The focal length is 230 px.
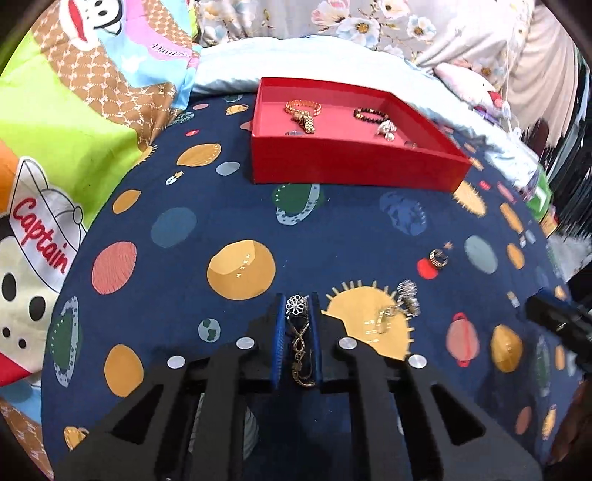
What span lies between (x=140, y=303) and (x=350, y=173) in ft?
0.658

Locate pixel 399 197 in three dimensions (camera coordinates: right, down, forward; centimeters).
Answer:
(10.4, -4.3, 20.9)

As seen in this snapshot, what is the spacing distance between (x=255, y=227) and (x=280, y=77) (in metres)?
0.291

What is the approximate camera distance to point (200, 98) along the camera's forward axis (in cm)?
36.2

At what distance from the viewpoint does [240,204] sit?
18.5 cm

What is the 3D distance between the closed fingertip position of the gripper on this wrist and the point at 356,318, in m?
0.041

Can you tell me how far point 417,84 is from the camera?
605mm

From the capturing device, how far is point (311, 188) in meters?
0.203

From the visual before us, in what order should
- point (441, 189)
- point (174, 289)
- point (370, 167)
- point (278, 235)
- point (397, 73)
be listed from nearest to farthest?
1. point (174, 289)
2. point (278, 235)
3. point (370, 167)
4. point (441, 189)
5. point (397, 73)

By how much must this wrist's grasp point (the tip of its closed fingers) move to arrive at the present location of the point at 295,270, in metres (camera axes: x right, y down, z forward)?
(-0.001, -0.015, 0.022)

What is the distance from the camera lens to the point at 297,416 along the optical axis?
9.6 cm

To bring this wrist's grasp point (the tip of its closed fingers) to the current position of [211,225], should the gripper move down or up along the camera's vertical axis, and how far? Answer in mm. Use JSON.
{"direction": "up", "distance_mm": 47}

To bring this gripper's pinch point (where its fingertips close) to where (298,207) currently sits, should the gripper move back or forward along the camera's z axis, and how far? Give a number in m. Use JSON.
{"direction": "forward", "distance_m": 0.058}

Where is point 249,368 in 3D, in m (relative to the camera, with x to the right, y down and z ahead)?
(-0.016, 0.043, 0.066)

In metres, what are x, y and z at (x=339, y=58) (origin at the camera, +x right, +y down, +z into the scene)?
(0.155, -0.659, 0.619)

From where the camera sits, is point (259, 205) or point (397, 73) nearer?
point (259, 205)

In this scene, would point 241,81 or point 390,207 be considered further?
point 241,81

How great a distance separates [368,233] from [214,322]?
13.3 centimetres

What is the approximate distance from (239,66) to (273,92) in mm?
177

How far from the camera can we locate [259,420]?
92 mm

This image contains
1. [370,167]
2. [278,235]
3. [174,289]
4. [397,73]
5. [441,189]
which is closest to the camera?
[174,289]

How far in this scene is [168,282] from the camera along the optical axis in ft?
0.445

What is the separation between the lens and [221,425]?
4.0 cm

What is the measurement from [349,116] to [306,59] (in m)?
0.383

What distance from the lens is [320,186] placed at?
0.207m

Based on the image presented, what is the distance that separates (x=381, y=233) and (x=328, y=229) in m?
0.046

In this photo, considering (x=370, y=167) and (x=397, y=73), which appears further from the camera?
(x=397, y=73)
